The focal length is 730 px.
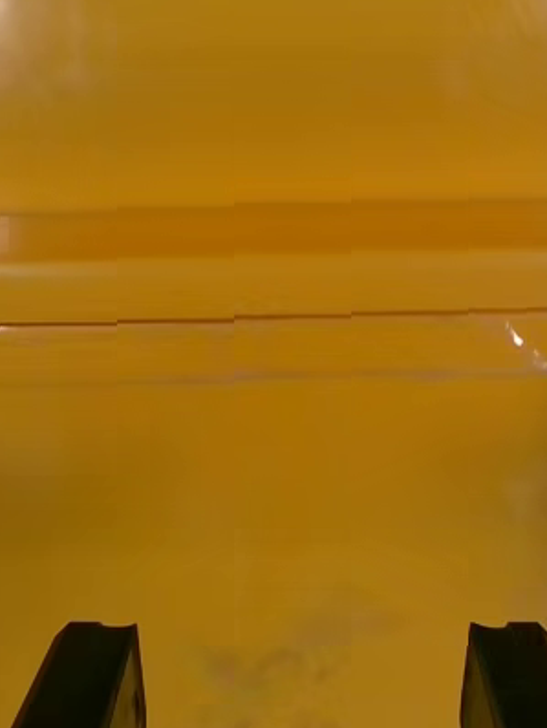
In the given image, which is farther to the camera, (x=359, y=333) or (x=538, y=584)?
(x=538, y=584)

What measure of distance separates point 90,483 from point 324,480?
0.266 feet

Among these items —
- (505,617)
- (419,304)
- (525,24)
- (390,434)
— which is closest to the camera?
(419,304)

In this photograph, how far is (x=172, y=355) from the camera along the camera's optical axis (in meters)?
0.175

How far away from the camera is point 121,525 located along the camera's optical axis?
10.32 inches

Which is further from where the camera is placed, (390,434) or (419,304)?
(390,434)

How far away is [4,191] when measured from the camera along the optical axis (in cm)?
22.7

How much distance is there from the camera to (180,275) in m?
0.170

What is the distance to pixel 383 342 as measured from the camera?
17.3 centimetres

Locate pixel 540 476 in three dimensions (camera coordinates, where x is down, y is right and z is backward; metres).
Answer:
(0.039, 0.094, -0.255)

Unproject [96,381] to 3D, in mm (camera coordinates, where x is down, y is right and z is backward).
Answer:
(4, -43, -177)

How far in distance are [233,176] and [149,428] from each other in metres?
0.090

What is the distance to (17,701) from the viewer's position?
285 millimetres

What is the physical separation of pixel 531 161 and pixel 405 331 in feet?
0.298

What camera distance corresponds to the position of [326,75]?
0.214 m

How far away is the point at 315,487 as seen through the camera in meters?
0.257

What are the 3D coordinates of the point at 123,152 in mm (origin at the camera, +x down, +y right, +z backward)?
(-66, -47, -223)

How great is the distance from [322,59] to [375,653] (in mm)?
212

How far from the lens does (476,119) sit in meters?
0.218

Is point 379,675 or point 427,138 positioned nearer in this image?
point 427,138

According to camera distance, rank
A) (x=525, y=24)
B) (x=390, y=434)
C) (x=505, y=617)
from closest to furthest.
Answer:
1. (x=525, y=24)
2. (x=390, y=434)
3. (x=505, y=617)

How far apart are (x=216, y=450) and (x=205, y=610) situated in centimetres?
6.2

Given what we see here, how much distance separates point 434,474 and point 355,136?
119mm
